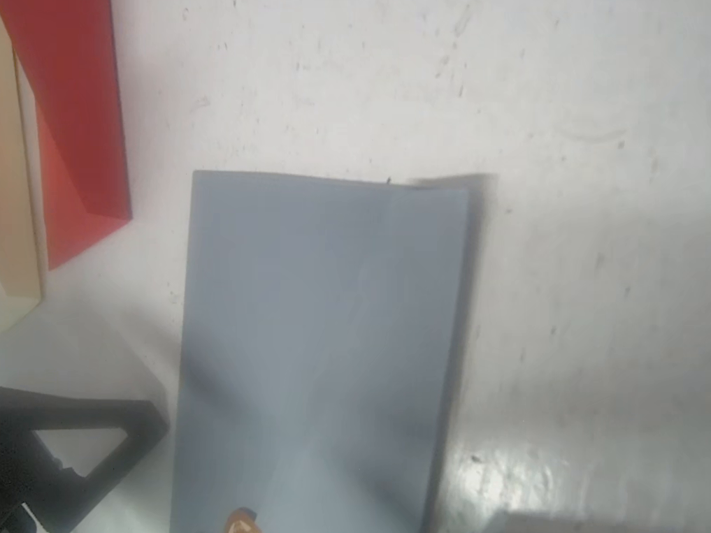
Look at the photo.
Depth-wise, pixel (x=189, y=390) exceeds pixel (x=591, y=162) by eight centimetres.
The camera sees pixel (x=91, y=344) at a depth of twenty-two centimetres.
The straight-line distance between pixel (x=235, y=383) and pixel (x=641, y=484) is eleven centimetres.
As the crow flies, pixel (x=9, y=172) to pixel (x=591, y=162) is thirty-one centimetres.
The distance from the camera to pixel (x=641, y=484) is eight centimetres.
The camera sees pixel (x=9, y=172) at a depth of twenty-six centimetres.
